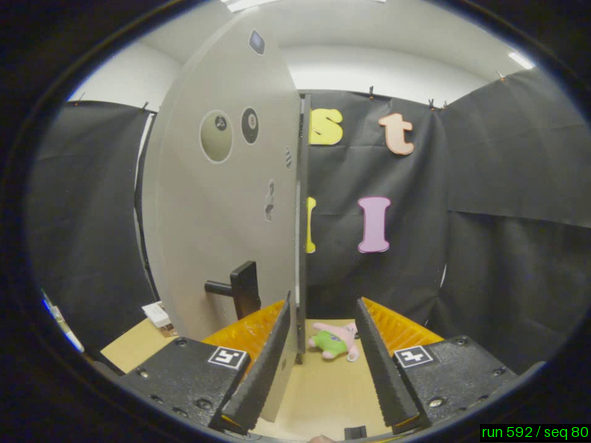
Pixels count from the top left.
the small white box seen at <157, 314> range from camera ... 610 mm
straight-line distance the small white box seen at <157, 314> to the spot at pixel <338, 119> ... 1355 mm
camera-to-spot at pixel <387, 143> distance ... 898 mm
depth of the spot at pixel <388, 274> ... 975 mm
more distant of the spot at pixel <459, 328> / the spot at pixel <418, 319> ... the spot at pixel <418, 319>
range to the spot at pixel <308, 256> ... 984 mm
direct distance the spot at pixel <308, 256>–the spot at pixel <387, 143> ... 788 mm
